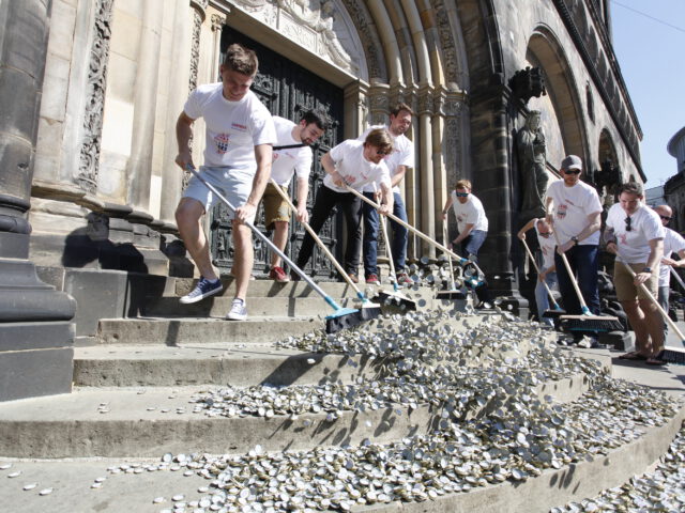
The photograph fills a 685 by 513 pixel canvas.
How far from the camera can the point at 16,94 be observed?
2270 mm

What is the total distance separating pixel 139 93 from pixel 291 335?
2.77 m

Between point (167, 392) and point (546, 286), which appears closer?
point (167, 392)

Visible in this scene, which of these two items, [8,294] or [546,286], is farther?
[546,286]

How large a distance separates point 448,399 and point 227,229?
428cm

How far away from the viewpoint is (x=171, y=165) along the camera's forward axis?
4355 mm

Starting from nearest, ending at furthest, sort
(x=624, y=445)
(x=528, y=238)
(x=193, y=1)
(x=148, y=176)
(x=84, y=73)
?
1. (x=624, y=445)
2. (x=84, y=73)
3. (x=148, y=176)
4. (x=193, y=1)
5. (x=528, y=238)

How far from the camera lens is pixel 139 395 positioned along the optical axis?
80.2 inches

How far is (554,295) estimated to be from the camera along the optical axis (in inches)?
314

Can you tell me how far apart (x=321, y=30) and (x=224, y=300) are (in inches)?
231

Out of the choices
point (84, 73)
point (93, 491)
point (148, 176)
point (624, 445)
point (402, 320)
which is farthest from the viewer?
point (148, 176)

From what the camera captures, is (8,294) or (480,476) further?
(8,294)

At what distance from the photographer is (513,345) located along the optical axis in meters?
2.82

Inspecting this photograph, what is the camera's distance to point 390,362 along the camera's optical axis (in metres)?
2.38

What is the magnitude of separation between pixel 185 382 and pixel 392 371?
1100 millimetres

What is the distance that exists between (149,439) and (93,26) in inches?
129

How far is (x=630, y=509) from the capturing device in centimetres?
168

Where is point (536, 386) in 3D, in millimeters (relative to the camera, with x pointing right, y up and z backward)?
(1102, -738, -2395)

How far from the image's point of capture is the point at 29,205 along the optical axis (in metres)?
2.33

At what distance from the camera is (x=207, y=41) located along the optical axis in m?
5.21

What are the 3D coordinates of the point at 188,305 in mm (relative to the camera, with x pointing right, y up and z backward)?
(-1170, -371, -3215)

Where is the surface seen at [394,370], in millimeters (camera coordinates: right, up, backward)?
(284, -624, -2309)

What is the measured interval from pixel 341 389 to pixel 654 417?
189cm
